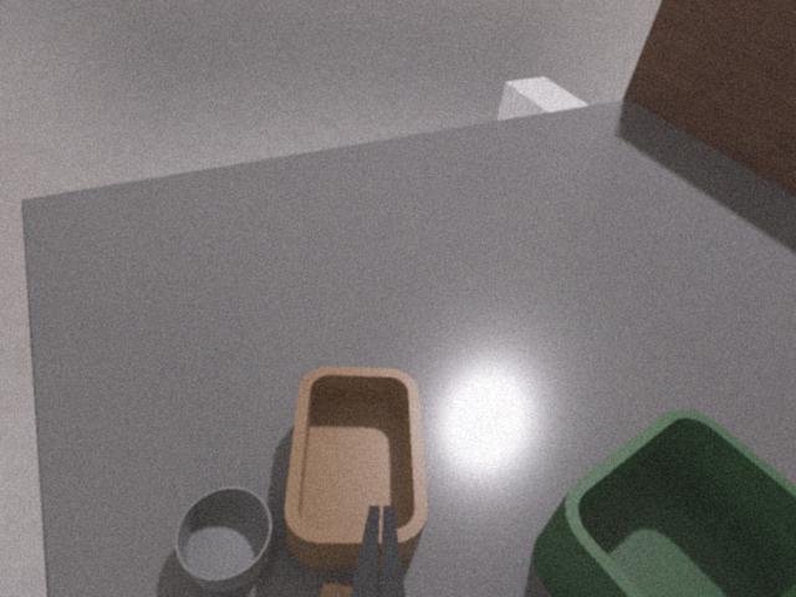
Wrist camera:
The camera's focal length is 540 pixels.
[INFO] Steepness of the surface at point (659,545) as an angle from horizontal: 0 degrees
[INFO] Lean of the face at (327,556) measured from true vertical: 0 degrees
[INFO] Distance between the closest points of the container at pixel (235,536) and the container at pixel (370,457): 8 millimeters
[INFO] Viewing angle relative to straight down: 46 degrees
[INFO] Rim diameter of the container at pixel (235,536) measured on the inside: 51 millimeters
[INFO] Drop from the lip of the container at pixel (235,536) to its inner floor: 21 millimeters
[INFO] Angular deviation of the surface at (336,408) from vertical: 88 degrees
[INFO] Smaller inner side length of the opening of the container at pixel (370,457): 68 millimeters
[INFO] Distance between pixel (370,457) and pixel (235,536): 98 millimeters
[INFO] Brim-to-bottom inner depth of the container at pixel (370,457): 33 millimeters
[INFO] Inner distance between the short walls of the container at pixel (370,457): 108 millimeters
